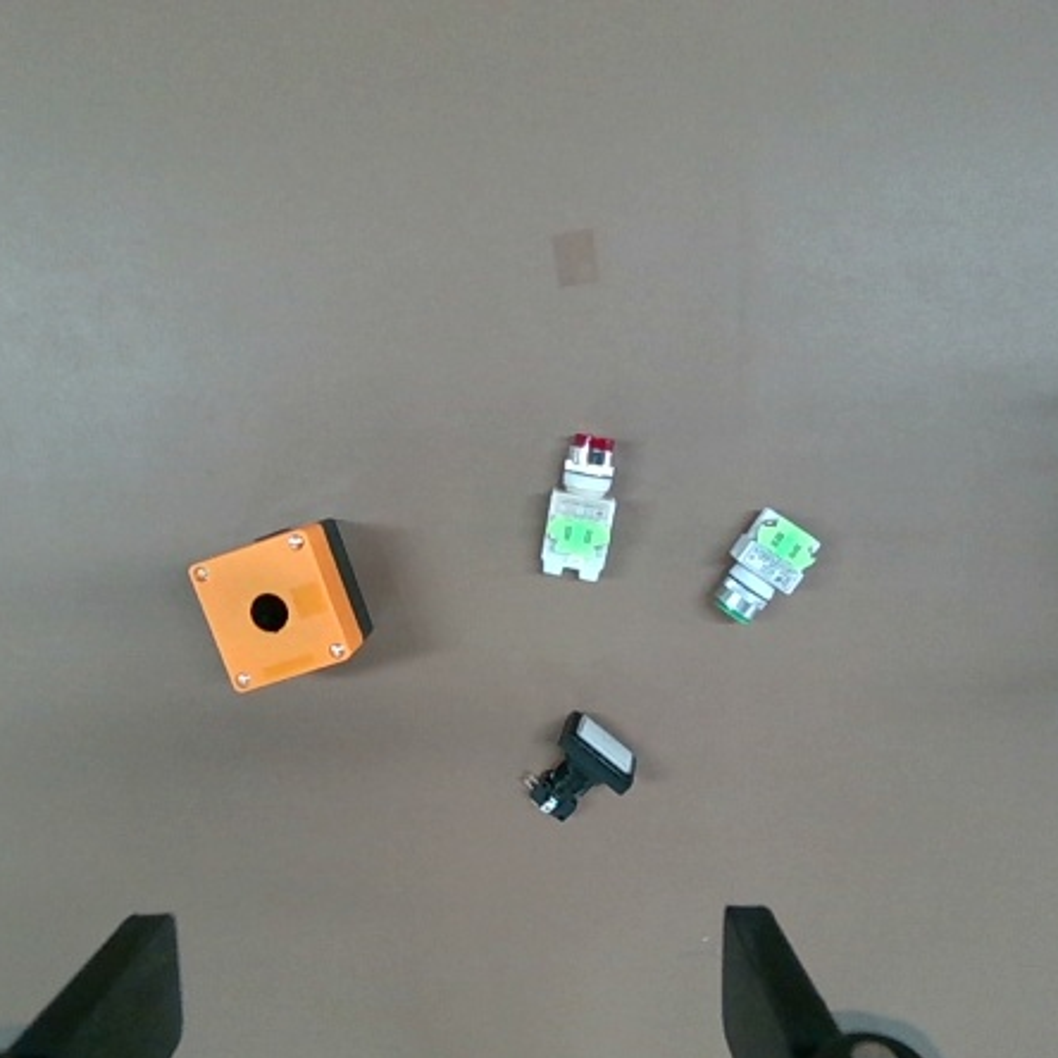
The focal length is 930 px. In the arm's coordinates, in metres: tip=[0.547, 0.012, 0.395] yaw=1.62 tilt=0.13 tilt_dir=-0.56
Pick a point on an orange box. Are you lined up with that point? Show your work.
Orange box: pixel (282, 601)
Where the gripper would land: (545, 562)
Error right in the image ≈ -0.147 m
Error up in the image ≈ -0.016 m
Image right, in the arm's axes = (cos(yaw), sin(yaw)) = (cos(1.62), sin(1.62)) = (-0.049, 0.999)
Image up, in the arm's axes = (-sin(yaw), cos(yaw)) = (-0.999, -0.049)
Move = error right * image right + error up * image up = -0.147 * (-0.049, 0.999) + (-0.016) * (-0.999, -0.049) = (0.023, -0.146) m
New position = tip + move = (0.547, 0.012) + (0.023, -0.146) = (0.570, -0.134) m
Length of the move = sqrt(0.023^2 + (-0.146)^2) = 0.148 m
Lined up (within 0.02 m)? 0.148 >= 0.02, so no
